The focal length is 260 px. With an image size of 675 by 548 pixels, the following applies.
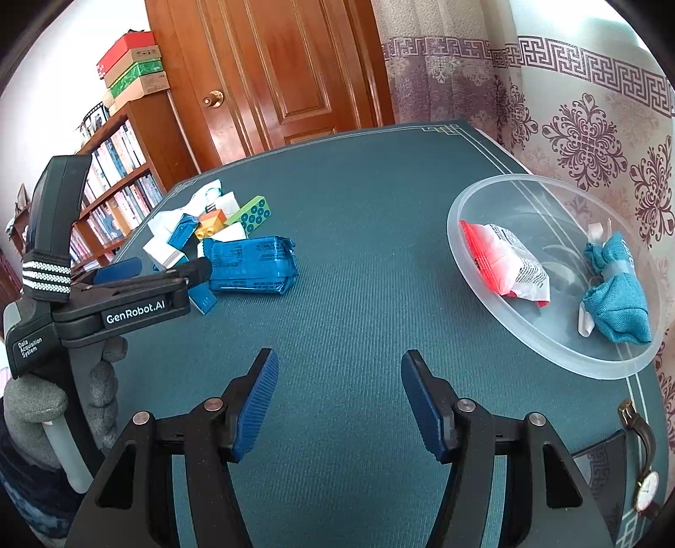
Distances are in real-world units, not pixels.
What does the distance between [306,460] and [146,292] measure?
0.13 meters

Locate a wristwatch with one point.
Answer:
[645, 472]

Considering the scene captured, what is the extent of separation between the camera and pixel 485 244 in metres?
0.15

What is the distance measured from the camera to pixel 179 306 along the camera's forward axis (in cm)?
12.1

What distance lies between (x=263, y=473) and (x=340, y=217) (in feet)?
0.83

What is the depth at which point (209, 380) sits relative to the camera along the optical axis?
17.7 cm

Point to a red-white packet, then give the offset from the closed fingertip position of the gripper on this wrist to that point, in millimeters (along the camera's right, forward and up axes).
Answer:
(506, 261), offset (101, 5, 51)

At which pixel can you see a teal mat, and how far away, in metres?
(358, 304), 0.196 metres

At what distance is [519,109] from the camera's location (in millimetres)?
299

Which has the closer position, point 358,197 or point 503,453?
point 503,453

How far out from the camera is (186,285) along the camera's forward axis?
124mm

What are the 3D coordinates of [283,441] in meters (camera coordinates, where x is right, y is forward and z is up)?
(-0.034, 0.136, -0.096)

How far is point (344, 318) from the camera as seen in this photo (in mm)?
190

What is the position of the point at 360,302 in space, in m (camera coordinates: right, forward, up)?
(0.017, 0.197, -0.012)

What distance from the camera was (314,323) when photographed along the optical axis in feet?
0.63

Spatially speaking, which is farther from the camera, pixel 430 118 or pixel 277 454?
pixel 430 118

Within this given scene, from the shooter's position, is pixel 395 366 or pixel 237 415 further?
pixel 395 366

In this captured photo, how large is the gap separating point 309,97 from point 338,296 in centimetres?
85.1

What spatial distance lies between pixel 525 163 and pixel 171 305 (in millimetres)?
463

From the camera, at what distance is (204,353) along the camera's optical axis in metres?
0.20

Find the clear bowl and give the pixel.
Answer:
(476, 202)
